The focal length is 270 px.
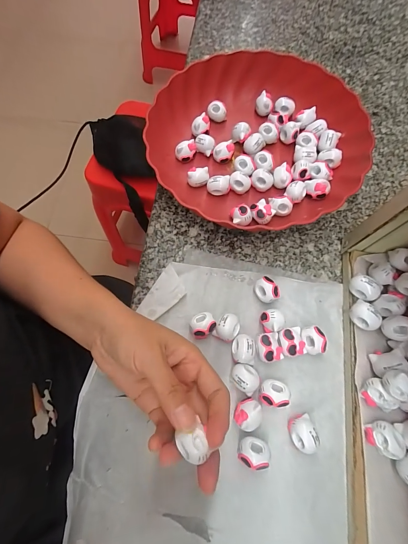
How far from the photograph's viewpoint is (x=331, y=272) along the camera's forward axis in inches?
11.44

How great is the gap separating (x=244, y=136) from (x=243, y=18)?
0.906ft

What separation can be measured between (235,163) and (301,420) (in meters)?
0.269

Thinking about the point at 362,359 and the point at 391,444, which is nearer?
the point at 391,444

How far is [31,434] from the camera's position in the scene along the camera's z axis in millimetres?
211

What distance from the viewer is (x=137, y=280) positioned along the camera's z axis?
285mm

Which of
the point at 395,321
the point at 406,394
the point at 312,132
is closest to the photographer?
the point at 406,394

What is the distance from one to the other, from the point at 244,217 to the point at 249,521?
262 mm

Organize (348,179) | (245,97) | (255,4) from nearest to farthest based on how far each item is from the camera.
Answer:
(348,179)
(245,97)
(255,4)

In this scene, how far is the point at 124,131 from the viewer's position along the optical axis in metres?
0.612

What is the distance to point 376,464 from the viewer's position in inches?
8.83

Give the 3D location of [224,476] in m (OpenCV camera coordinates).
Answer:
(0.017, 0.169, 0.232)

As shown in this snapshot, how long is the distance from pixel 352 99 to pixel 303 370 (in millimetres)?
305

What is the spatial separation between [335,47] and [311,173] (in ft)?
0.849

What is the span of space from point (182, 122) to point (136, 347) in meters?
0.281

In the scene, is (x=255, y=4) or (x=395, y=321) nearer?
(x=395, y=321)

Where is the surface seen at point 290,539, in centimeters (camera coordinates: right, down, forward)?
(6.6, 20.4, 21.9)

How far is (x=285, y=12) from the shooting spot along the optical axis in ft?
1.394

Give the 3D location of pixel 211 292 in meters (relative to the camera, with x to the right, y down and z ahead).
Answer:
(0.008, 0.019, 0.281)

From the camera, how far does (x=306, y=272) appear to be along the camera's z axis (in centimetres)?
28.9

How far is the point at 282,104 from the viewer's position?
33.5 centimetres

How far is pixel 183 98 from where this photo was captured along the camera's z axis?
1.059 feet

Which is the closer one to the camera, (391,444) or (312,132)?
(391,444)
